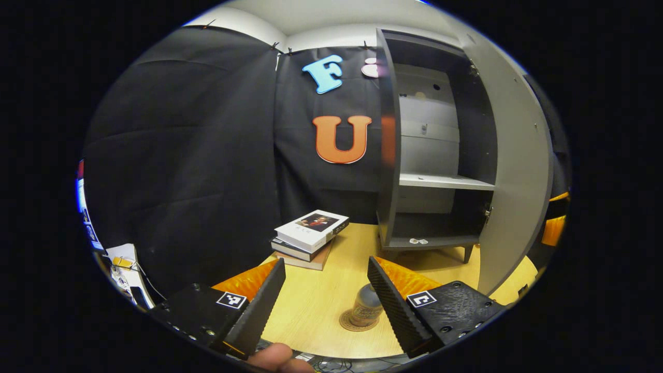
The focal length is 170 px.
Is the table near x=321, y=305 nearer to the camera than the surface at x=363, y=82, or the other way round? the table near x=321, y=305
Can you measure the surface at x=234, y=82 to the table near x=321, y=305? Say it as you would aloud. one hundred eight centimetres
Which sits in front relative to the camera, the surface at x=251, y=108 or the surface at x=301, y=77? the surface at x=251, y=108
The surface at x=214, y=211 is how far from the surface at x=385, y=278? Say it as you would aloud. seventy-eight centimetres
i need the depth for the surface at x=214, y=211
Say it as you would aloud. sixty-two centimetres
